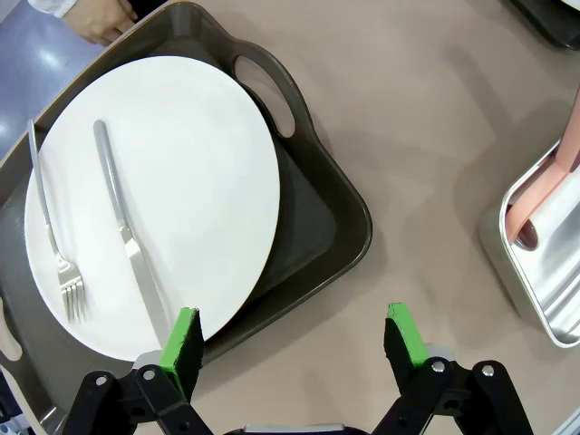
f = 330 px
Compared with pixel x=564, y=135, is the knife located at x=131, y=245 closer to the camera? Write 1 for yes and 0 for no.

0

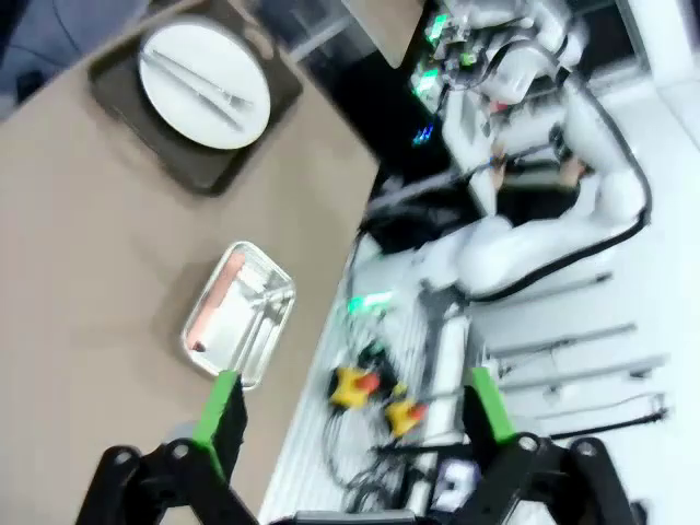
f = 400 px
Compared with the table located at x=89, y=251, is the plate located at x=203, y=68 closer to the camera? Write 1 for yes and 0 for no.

0

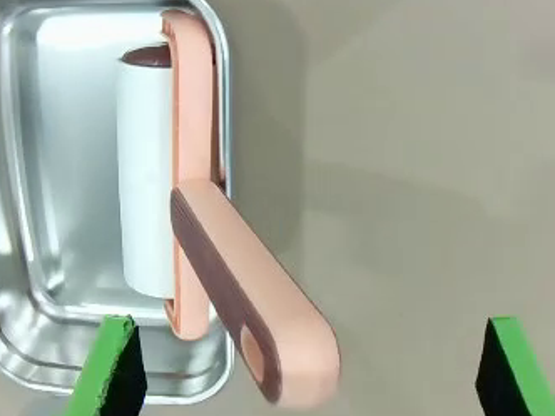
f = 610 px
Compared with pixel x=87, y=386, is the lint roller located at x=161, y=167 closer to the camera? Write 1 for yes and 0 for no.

0

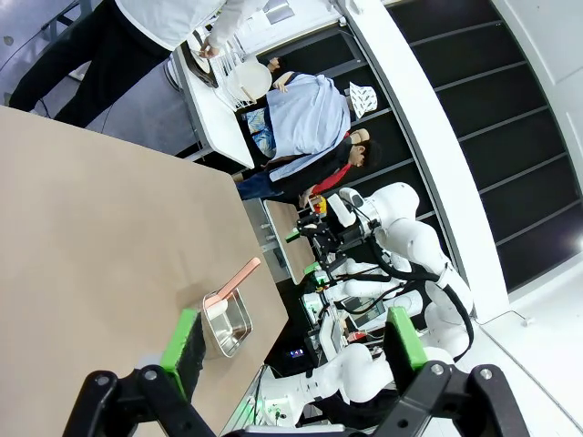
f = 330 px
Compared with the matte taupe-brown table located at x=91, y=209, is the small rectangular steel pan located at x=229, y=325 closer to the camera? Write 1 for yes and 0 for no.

0

